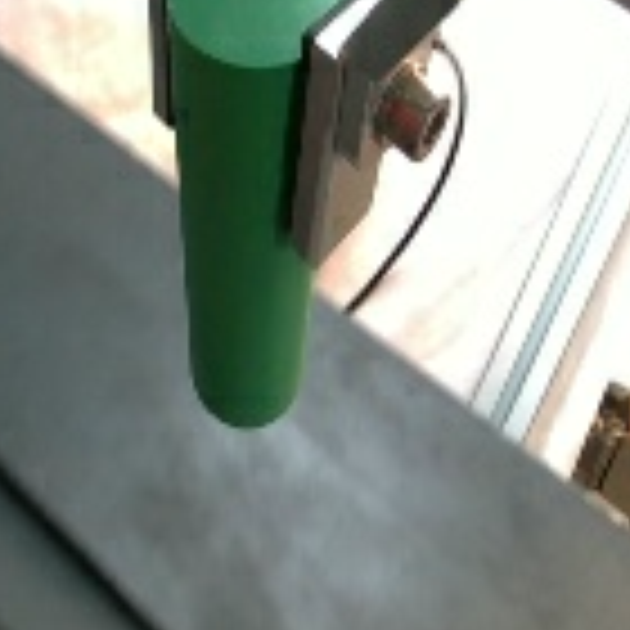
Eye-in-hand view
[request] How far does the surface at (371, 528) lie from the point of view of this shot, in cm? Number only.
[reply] 38.7
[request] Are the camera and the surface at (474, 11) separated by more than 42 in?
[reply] No.
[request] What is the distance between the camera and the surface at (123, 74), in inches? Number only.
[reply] 23.0
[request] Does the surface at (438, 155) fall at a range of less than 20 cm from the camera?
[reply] No.
